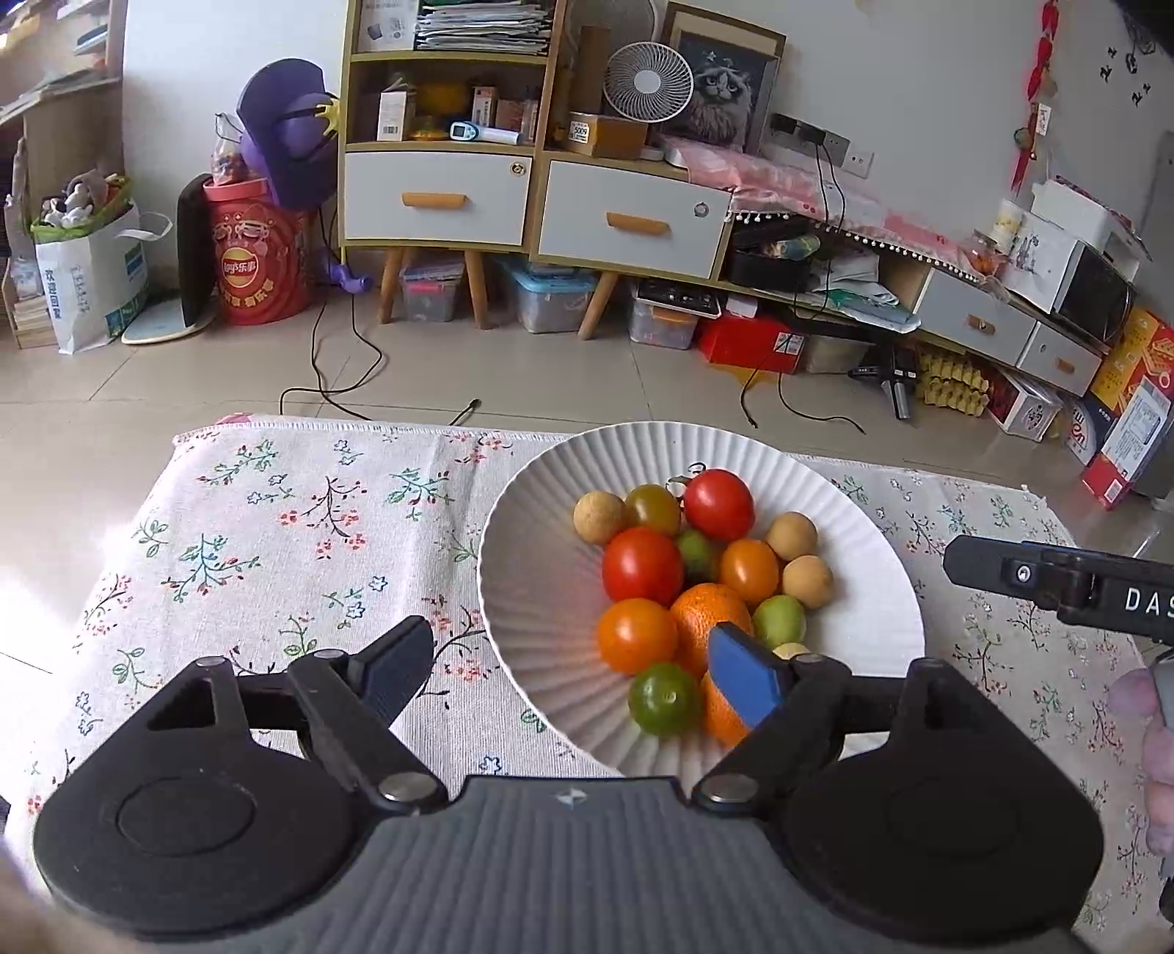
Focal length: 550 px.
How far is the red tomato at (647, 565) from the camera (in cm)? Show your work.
Real size ≈ 3.4 cm
Edges: (603, 561), (683, 569)
Size in pixels = √((683 − 603)² + (569 − 561)²) = 80 px
Distance = focal length × real size / size in pixels = 550 × 3.4 / 80 = 23.4 cm
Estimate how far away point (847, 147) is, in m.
1.02
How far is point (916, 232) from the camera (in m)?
0.96
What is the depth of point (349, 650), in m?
0.22
